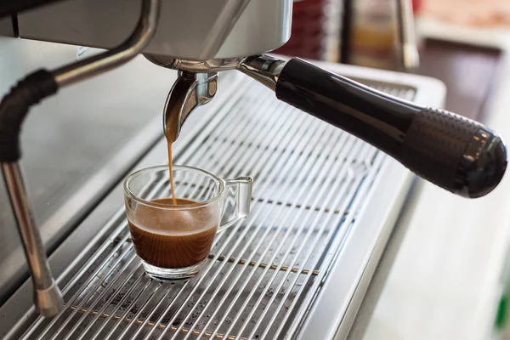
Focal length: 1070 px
Does the glass espresso cup measure less than 1 inch from side to side? Return JSON. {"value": false}
Please determine how far apart the glass espresso cup at (184, 220) and the clear glass cup handle at (236, 201) are. Answer in inches. No need to be exact. Return JSON. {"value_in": 2}
Where along the depth axis is the clear glass cup handle at (236, 201), counting from the camera? Answer in inches. No need to be exact. Return JSON. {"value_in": 26}
